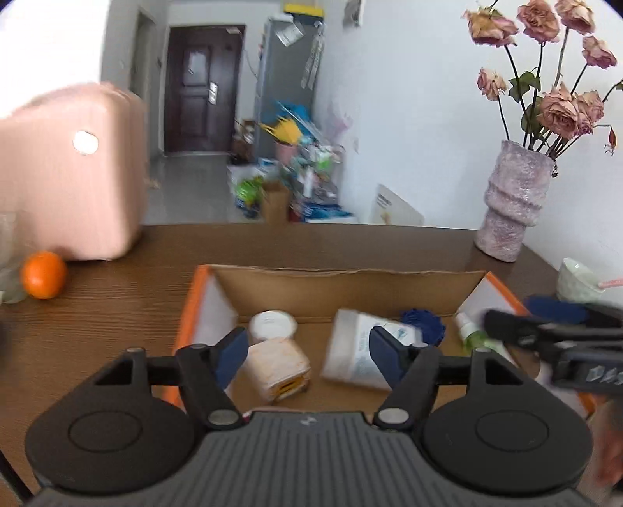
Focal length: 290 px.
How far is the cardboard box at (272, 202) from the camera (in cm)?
232.0
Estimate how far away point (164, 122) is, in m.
3.746
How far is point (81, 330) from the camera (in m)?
0.237
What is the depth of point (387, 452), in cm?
4.7
